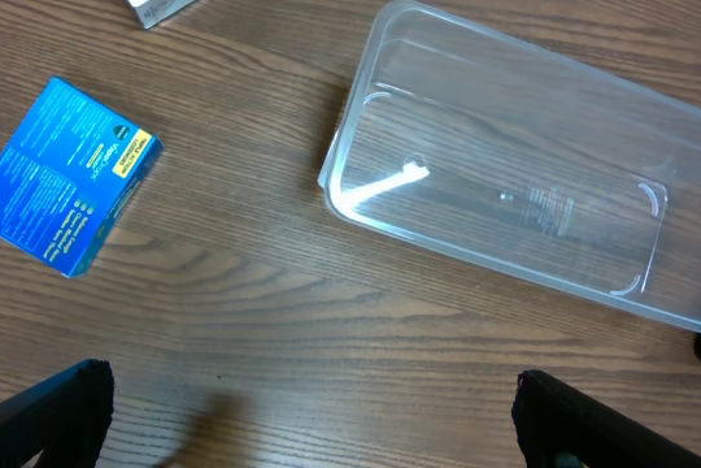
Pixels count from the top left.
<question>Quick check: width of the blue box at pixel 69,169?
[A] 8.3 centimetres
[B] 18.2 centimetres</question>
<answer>A</answer>
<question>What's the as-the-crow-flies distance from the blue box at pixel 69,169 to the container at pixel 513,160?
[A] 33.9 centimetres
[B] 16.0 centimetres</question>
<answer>A</answer>
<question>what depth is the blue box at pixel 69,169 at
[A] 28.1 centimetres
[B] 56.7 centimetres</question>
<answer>A</answer>
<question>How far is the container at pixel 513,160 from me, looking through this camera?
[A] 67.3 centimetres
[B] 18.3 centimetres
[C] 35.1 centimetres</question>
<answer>C</answer>
